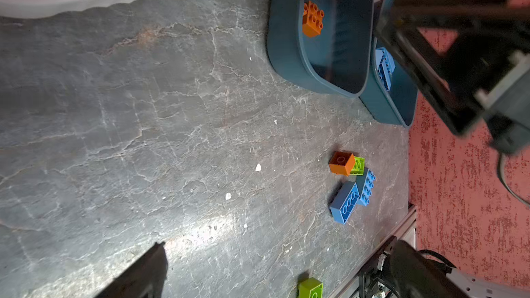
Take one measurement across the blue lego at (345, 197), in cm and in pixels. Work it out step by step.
Real span: about 6.9 cm
Edges: (334, 219), (354, 182)
Apparent span = sqrt((354 - 334)^2 + (219 - 182)^2) = 42 px
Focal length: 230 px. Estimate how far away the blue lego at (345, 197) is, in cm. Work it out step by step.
Depth = focal length * real span / apparent span = 230 * 6.9 / 42 = 37.8 cm
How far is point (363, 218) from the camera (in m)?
0.485
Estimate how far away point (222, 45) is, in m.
0.241
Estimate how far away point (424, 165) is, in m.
0.744
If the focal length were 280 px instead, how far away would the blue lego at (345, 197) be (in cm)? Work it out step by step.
Depth = focal length * real span / apparent span = 280 * 6.9 / 42 = 46.0 cm
